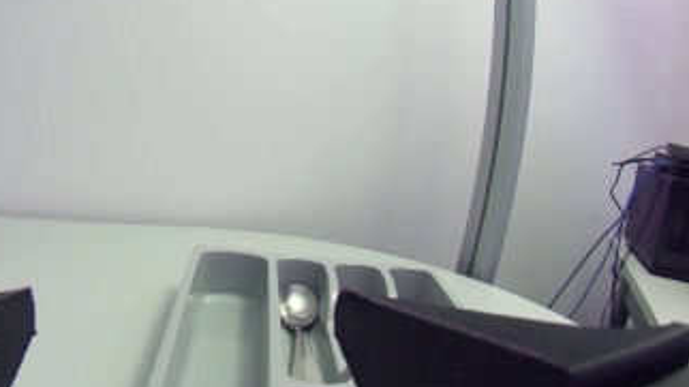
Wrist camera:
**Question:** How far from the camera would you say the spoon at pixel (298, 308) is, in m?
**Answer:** 0.507 m

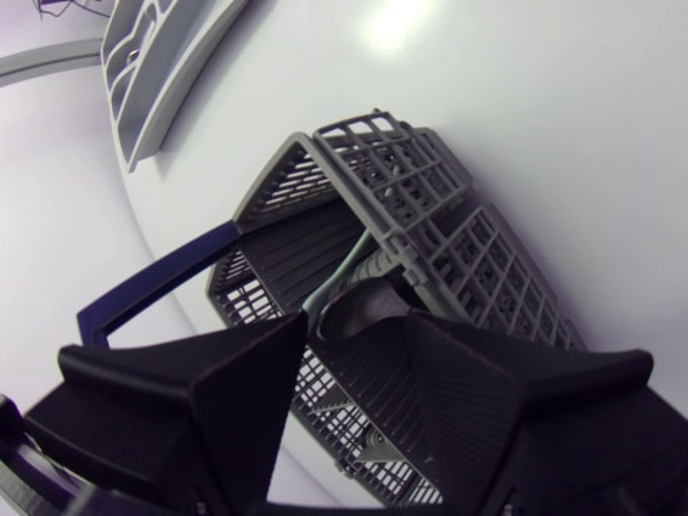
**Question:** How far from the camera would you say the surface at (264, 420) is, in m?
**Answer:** 0.070 m

